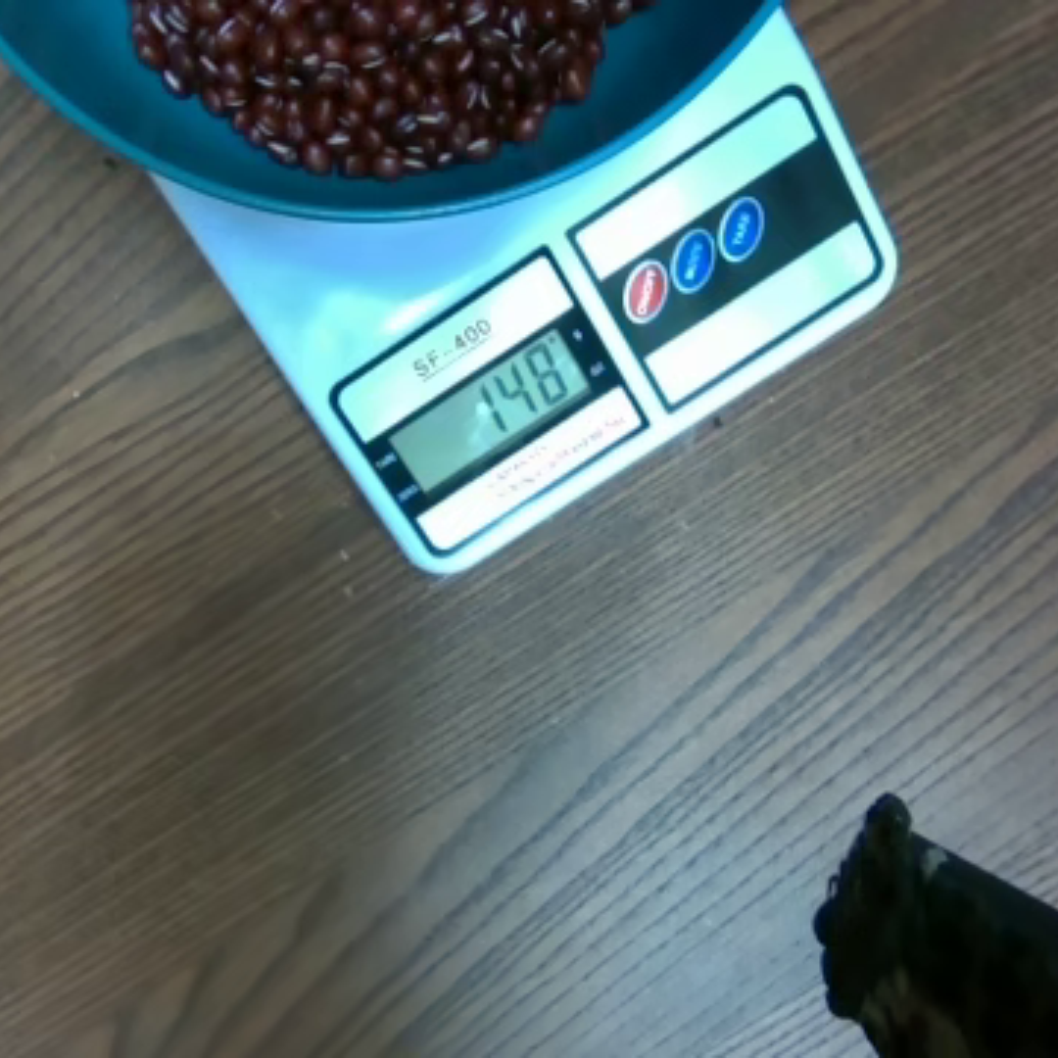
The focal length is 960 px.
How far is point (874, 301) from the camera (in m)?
0.253
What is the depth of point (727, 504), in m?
0.277
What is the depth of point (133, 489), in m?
0.274
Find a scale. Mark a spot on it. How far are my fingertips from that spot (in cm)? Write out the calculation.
Where the fingertips would meet: at (390, 870), depth ≈ 9.5 cm
Scale: at (509, 339), depth ≈ 24.8 cm
Ahead = object depth - fingertip depth = 24.8 - 9.5 = 15.3 cm
Right of the fingertips ≈ 2.9 cm
Down from the fingertips ≈ -8.4 cm
Total distance = √(ahead² + right² + down²) = √(15.3² + 2.9² + (-8.4)²) = 17.7 cm
